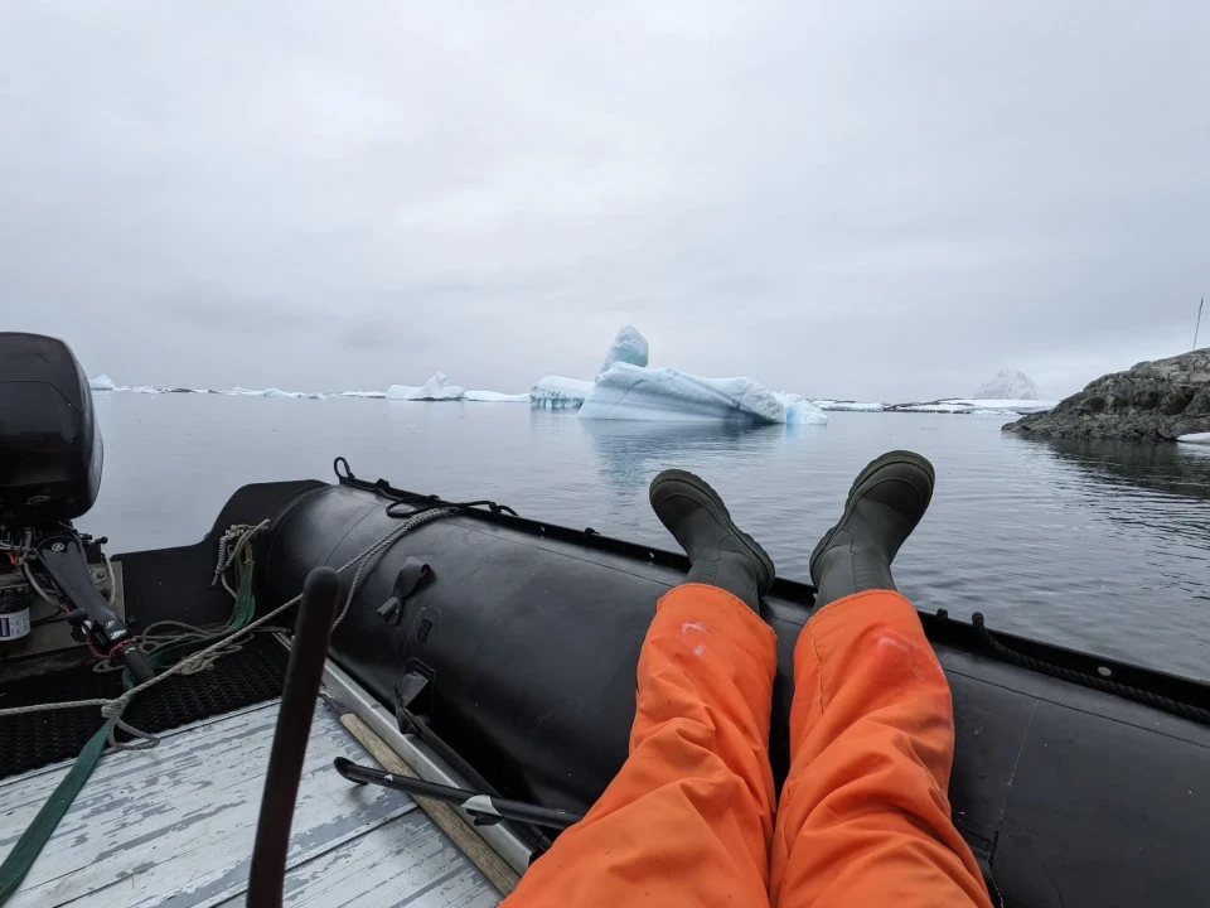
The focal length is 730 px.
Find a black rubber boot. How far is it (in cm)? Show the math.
Location: (872, 527)
Edges: (818, 607), (919, 454)
Size in pixels = √((919 − 818)² + (607 − 454)²) = 183 px
Actual size ≈ 28.0 cm
Distance = focal length × actual size / size in pixels = 730 × 28.0 / 183 = 111.7 cm
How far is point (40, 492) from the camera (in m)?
1.273
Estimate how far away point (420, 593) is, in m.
1.183
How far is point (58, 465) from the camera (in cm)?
128.3
